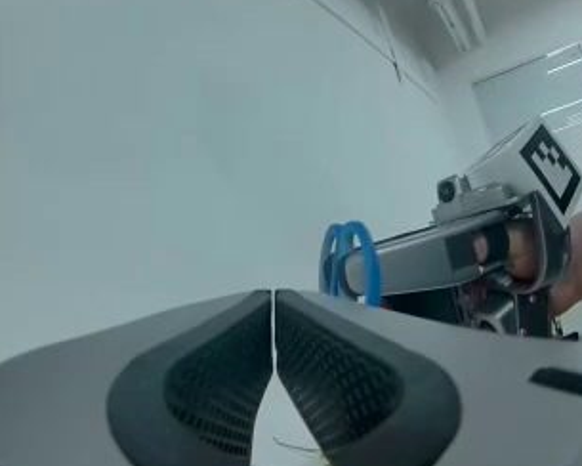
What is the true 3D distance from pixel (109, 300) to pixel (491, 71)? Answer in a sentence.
I get 313.4 cm.

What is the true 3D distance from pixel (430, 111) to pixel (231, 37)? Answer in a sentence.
I get 176.1 cm.

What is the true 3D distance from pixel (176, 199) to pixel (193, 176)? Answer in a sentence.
I get 5.7 cm.

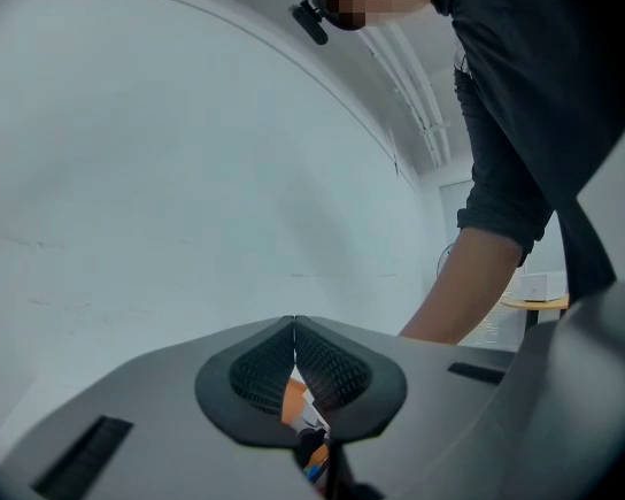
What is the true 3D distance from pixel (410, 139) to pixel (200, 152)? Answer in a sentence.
I get 315.8 cm.

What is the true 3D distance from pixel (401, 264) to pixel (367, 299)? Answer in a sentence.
I get 63.5 cm.

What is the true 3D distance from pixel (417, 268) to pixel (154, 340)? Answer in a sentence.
I get 208.4 cm.

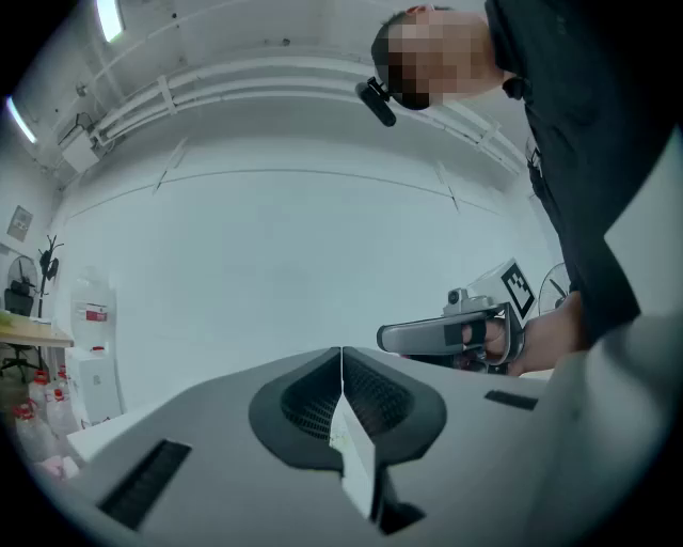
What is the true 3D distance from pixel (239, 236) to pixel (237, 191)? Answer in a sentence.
I get 32.1 cm.

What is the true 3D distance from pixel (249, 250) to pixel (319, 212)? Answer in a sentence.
I get 42.8 cm.

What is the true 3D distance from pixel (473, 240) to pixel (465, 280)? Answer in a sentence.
I get 39.1 cm.

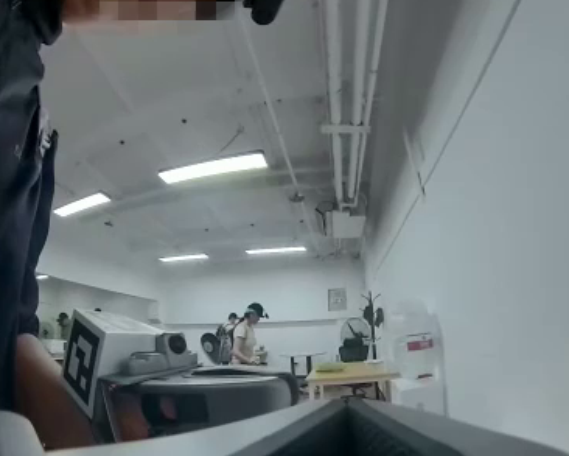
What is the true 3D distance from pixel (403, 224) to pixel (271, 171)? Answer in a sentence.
I get 210.8 cm.

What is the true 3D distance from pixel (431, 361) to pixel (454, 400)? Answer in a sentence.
I get 27.5 cm.

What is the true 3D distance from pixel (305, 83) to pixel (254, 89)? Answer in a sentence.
I get 51.2 cm.

